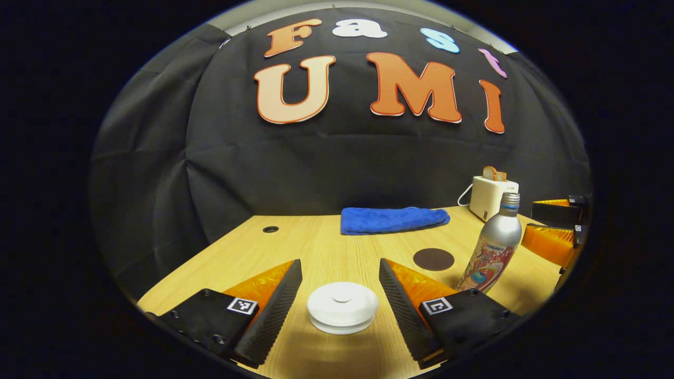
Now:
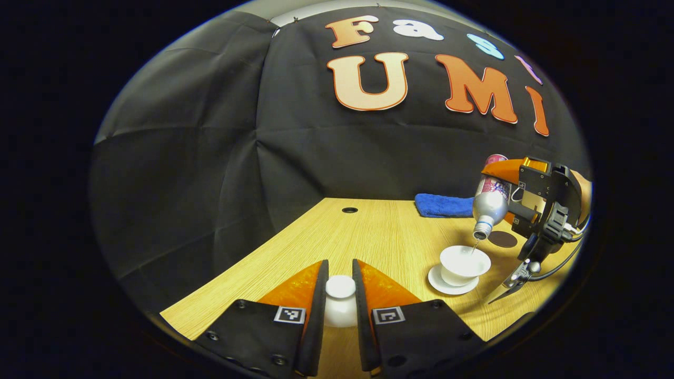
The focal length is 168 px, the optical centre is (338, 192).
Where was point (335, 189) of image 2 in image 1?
[261, 207]
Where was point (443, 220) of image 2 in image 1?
[365, 238]
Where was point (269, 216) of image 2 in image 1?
[205, 234]
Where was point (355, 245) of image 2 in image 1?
[258, 269]
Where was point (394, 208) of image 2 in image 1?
[316, 226]
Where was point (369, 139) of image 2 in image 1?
[287, 154]
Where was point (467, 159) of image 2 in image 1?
[399, 167]
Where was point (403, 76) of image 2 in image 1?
[326, 81]
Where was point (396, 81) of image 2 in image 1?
[317, 88]
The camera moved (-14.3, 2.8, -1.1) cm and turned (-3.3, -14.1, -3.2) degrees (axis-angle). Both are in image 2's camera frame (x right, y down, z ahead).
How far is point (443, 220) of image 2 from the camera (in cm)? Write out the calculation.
Match in image 1: (365, 238)
Lens distortion: too large to triangulate
Depth ≈ 44.1 cm
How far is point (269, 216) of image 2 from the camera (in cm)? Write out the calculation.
Match in image 1: (205, 234)
Lens distortion: too large to triangulate
Depth ≈ 74.1 cm
